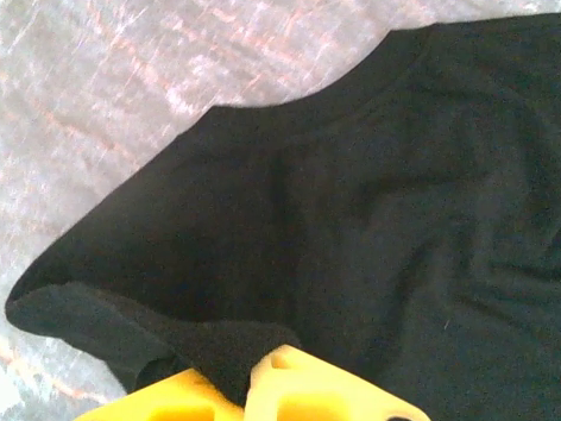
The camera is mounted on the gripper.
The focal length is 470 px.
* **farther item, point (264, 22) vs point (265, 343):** Point (264, 22)
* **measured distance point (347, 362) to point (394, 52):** 196 mm
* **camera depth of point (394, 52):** 307 mm
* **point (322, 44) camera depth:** 299 mm
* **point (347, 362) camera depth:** 280 mm
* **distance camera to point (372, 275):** 289 mm
